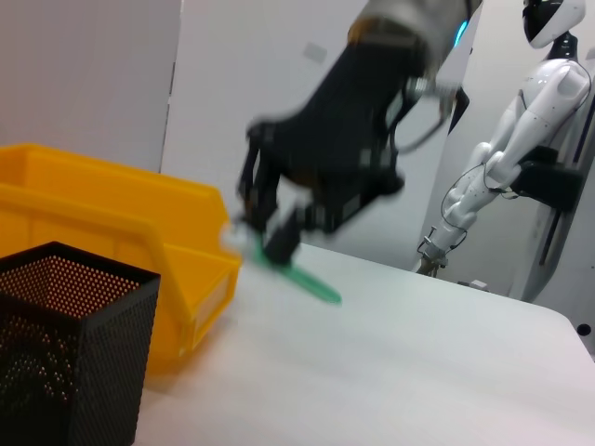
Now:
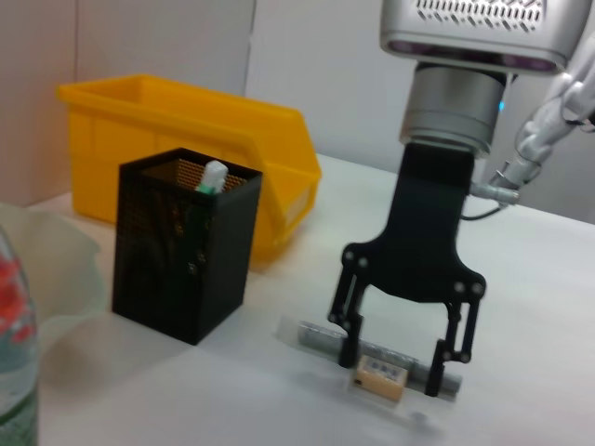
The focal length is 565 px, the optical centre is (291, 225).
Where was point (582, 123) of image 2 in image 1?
[504, 190]
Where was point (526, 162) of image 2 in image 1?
[452, 228]
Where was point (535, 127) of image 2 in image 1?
[459, 194]
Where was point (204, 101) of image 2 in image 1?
[103, 176]
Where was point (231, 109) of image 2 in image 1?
[136, 185]
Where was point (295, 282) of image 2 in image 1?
[206, 402]
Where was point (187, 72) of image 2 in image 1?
[92, 140]
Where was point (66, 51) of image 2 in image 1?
out of view
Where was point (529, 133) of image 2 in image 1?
[454, 200]
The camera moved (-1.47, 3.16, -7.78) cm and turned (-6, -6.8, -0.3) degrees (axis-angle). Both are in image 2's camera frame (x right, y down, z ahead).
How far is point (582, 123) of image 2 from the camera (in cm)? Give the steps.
Match in image 1: (504, 190)
Lens distortion: small
Corrected for the turn = (504, 190) rotated by (6, 6.8, 0.3) degrees = (588, 128)
Shift in x = 588 - 582 = 6 px, too small to triangulate
Depth by eye: about 174.6 cm
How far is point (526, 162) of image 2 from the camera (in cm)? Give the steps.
Match in image 1: (452, 228)
Lens distortion: small
Corrected for the turn = (452, 228) rotated by (6, 6.8, 0.3) degrees = (529, 169)
Shift in y = 169 - 162 = 7 px, too small to triangulate
Depth by eye: about 193.0 cm
